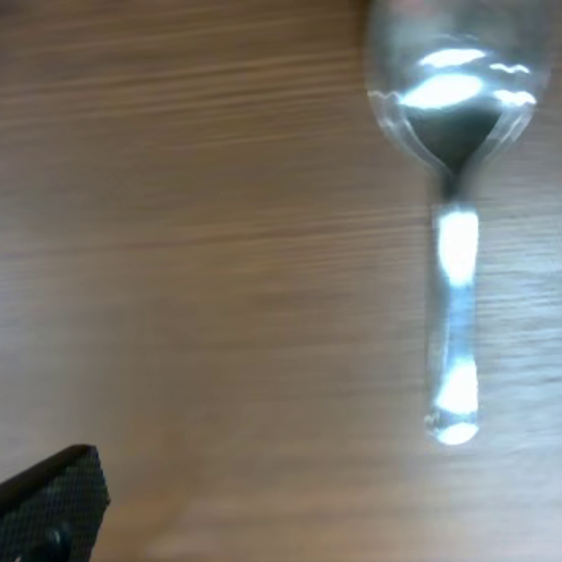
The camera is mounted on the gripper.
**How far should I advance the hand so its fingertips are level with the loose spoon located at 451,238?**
0.092 m

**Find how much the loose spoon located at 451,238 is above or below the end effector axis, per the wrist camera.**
Up 0.013 m

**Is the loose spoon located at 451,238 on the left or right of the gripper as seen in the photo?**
Right

